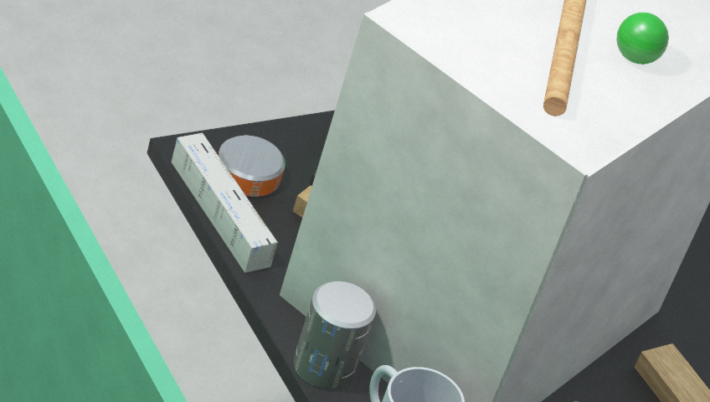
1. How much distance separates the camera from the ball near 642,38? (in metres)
2.33
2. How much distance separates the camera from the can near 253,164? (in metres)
2.71
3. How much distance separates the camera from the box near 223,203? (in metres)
2.63
